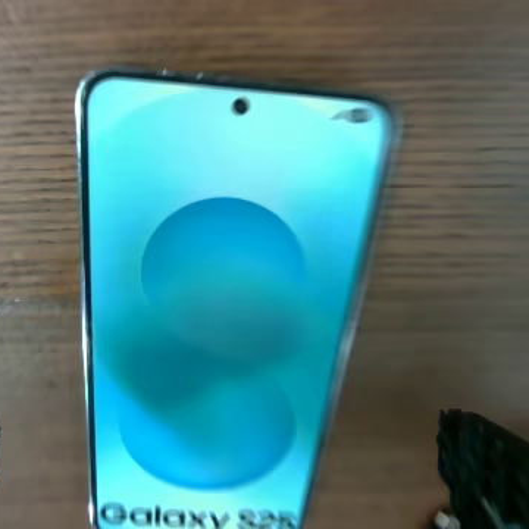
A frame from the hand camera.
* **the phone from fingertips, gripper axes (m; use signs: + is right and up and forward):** [0.002, 0.044, 0.039]
